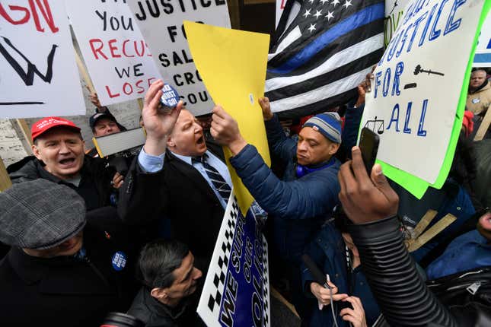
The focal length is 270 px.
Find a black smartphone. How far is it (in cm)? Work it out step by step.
Location: (368, 147)
Edge pixels: (368, 128), (369, 176)
Size in pixels = √((369 − 368)² + (176 − 128)²) = 48 px
Real size ≈ 11.3 cm
Depth = focal length × real size ÷ size in pixels = 270 × 11.3 ÷ 48 = 63.6 cm
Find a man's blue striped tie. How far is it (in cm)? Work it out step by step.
Location: (215, 178)
Edge pixels: (199, 157), (229, 197)
Size in pixels = √((229 − 199)² + (197 − 157)²) = 50 px
Real size ≈ 24.5 cm
Depth = focal length × real size ÷ size in pixels = 270 × 24.5 ÷ 50 = 132.3 cm
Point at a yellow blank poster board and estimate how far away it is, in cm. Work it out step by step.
Location: (234, 84)
Edge pixels: (221, 27), (247, 210)
Size in pixels = √((247 − 221)² + (210 − 27)²) = 185 px
Real size ≈ 64.4 cm
Depth = focal length × real size ÷ size in pixels = 270 × 64.4 ÷ 185 = 94.0 cm
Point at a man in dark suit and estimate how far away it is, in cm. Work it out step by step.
Location: (177, 178)
Edge pixels: (153, 84), (202, 269)
Size in pixels = √((202 − 153)² + (269 − 84)²) = 191 px
Real size ≈ 86.7 cm
Depth = focal length × real size ÷ size in pixels = 270 × 86.7 ÷ 191 = 122.6 cm
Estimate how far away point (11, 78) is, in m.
1.000
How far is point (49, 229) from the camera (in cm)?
82.2
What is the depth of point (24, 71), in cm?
102.1
